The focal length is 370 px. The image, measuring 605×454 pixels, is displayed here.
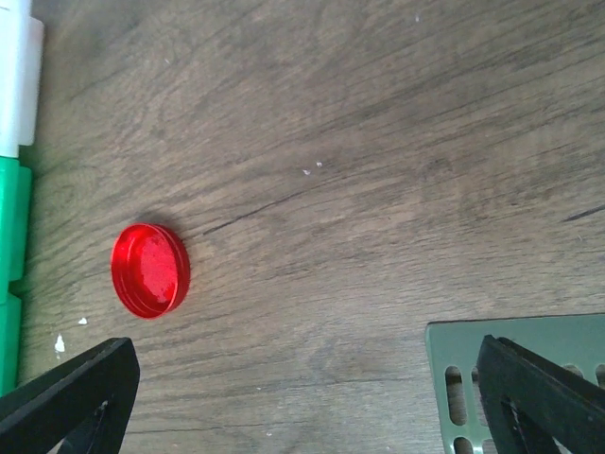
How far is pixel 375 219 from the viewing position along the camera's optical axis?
0.185 metres

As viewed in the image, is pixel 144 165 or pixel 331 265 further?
pixel 144 165

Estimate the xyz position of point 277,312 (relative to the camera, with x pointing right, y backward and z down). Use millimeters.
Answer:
(-13, -214, 50)

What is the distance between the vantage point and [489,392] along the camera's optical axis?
8.9 cm

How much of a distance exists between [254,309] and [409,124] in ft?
0.442

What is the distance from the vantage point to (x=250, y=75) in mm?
214

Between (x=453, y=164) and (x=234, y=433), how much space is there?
8.12 inches

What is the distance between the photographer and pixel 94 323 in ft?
0.962

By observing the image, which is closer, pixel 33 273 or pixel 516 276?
pixel 516 276

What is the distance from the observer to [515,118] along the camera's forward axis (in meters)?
0.155

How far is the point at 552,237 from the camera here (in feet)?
0.496

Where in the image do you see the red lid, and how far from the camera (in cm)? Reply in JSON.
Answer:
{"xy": [149, 270], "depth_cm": 25.8}

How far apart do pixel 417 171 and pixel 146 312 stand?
0.197 metres

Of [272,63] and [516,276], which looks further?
[272,63]

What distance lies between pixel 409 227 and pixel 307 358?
9.3 cm

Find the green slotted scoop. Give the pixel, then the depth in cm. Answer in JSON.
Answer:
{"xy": [460, 344], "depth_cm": 16.8}

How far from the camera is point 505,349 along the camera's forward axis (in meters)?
0.083

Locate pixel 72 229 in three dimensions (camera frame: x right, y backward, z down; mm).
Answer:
(-187, -300, 2)

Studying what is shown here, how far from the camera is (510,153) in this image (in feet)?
0.513
